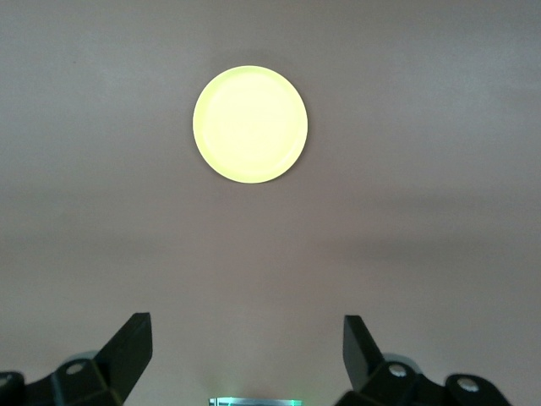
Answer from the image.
Gripper needs to face the yellow plate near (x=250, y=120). What's the shift across and up/down? Reply in plain English. Go 2.2 cm to the left and 15.3 cm up.
Would moving the gripper 20 cm in its pointing direction leave it still before the yellow plate? (yes/no) yes
